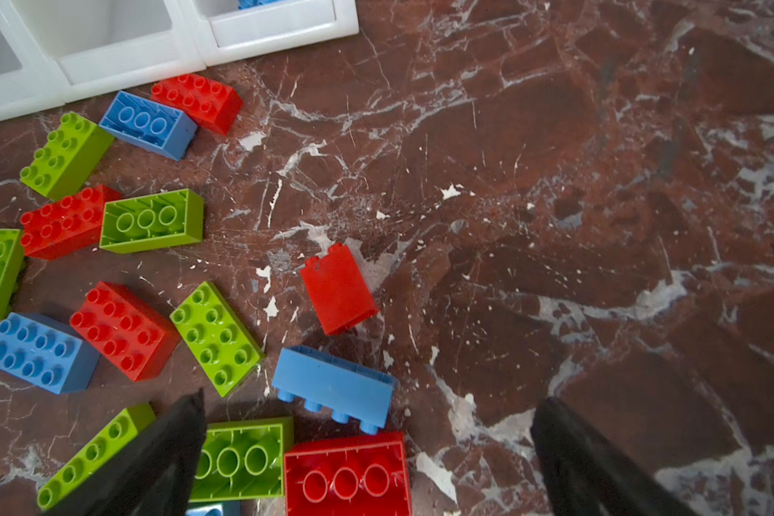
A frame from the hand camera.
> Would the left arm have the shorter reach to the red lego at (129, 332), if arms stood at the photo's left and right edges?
yes
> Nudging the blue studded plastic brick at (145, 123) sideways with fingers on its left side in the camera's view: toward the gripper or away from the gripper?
toward the gripper
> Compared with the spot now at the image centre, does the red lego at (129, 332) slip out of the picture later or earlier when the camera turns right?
earlier
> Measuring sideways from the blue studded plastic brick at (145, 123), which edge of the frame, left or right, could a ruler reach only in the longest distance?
right
